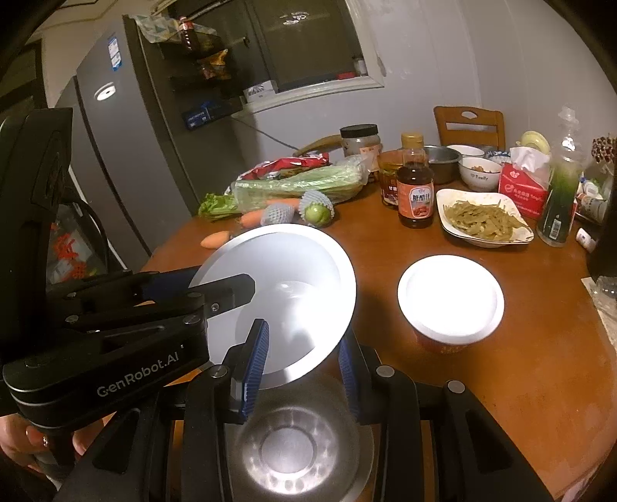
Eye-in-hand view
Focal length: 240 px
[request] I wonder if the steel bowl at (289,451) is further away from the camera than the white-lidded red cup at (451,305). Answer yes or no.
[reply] no
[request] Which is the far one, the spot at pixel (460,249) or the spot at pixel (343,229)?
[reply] spot at pixel (343,229)
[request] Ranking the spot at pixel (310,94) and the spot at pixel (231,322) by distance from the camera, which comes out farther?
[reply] spot at pixel (310,94)
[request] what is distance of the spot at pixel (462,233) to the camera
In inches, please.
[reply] 10.8
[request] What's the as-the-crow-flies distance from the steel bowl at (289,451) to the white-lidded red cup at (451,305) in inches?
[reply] 8.1
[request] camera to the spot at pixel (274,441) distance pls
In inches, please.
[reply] 6.8
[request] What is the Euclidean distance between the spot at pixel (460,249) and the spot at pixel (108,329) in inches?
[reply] 15.3
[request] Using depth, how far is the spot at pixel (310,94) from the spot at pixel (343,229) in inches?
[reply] 44.5
